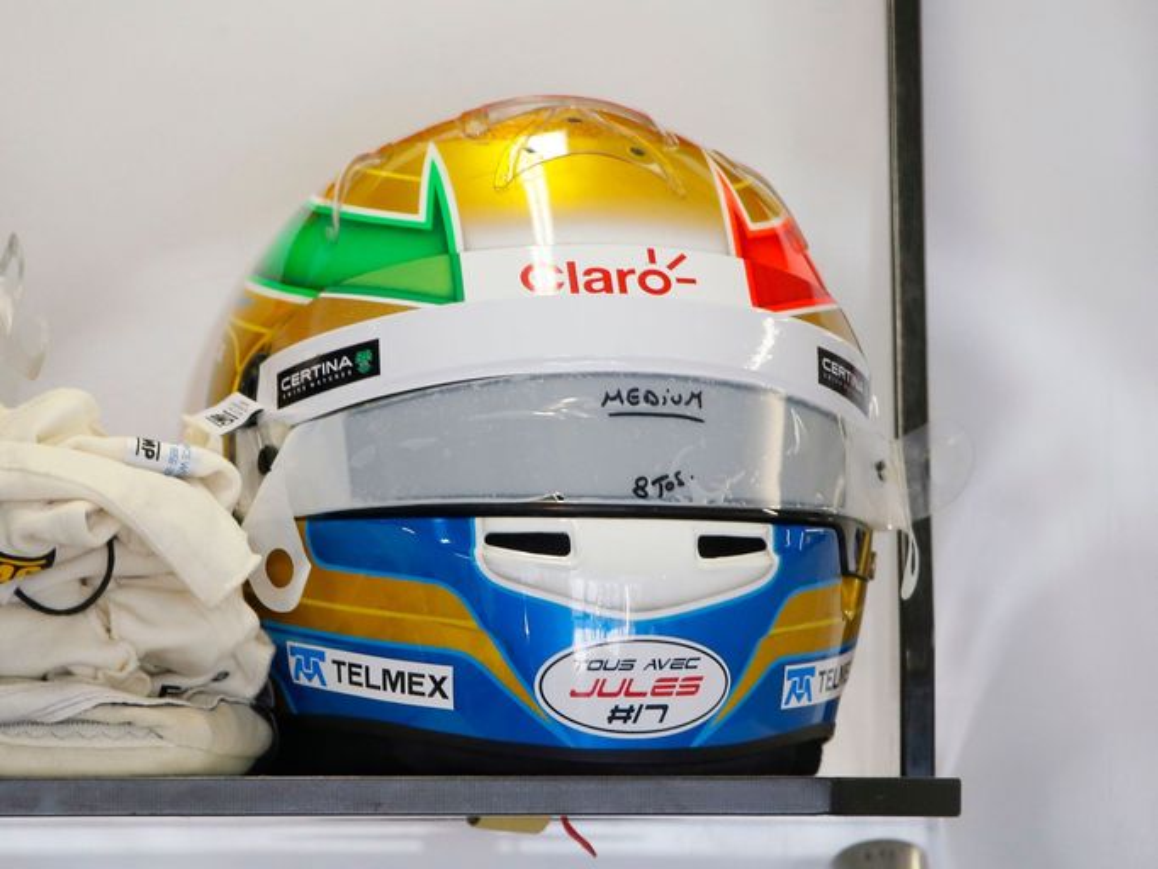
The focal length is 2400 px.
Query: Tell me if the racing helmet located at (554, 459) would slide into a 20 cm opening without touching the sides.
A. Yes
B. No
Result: B. No
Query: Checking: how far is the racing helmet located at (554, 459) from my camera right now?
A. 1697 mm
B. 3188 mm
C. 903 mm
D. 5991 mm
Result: C. 903 mm
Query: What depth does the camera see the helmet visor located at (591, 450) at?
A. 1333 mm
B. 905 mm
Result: B. 905 mm
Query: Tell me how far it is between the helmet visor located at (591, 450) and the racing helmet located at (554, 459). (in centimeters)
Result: 1.5 cm
